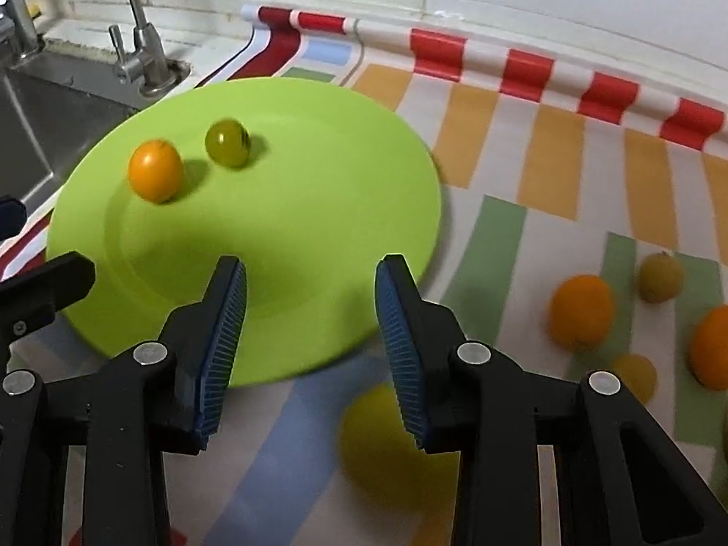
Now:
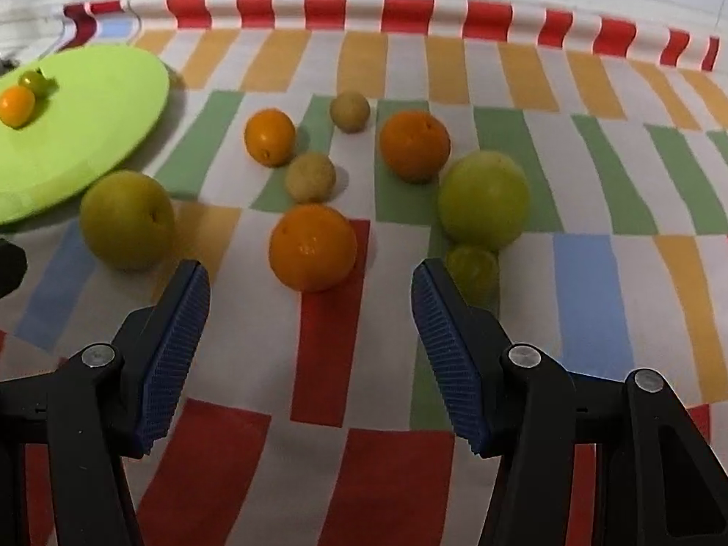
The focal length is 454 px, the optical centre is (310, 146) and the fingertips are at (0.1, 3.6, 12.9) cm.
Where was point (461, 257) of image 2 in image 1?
out of view
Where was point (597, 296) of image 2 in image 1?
out of view
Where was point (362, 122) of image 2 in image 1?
[672, 295]
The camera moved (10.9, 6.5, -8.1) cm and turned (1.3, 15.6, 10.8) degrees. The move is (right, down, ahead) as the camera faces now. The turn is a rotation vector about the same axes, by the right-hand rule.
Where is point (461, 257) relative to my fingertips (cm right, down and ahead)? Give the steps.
In image 1: out of view, so can't triangulate
Depth ≈ 18.9 cm
Right of the camera ≈ 6.7 cm
Down from the camera ≈ 4.9 cm
Offset = (right, down, depth) - fingertips = (6.7, 4.9, 18.9) - (0.1, 3.6, 12.9) = (6.6, 1.3, 6.0) cm
Between the fingers? no
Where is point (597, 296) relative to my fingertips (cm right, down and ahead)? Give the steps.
In image 1: out of view, so can't triangulate
Depth ≈ 18.7 cm
Right of the camera ≈ 14.6 cm
Down from the camera ≈ 7.6 cm
Offset = (right, down, depth) - fingertips = (14.6, 7.6, 18.7) - (0.1, 3.6, 12.9) = (14.5, 4.0, 5.8) cm
Between the fingers? no
